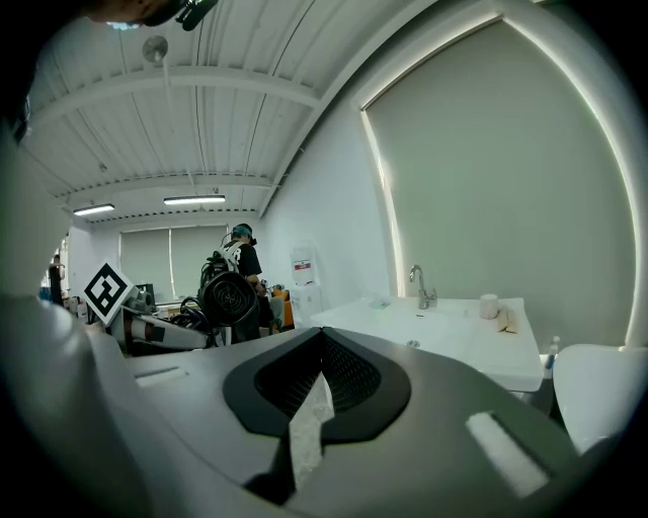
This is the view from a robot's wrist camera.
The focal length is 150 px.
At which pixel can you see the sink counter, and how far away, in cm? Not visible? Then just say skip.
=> x=457, y=340, 41 cm
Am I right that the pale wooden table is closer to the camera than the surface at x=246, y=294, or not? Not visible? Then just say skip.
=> skip
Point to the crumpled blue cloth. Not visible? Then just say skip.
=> skip
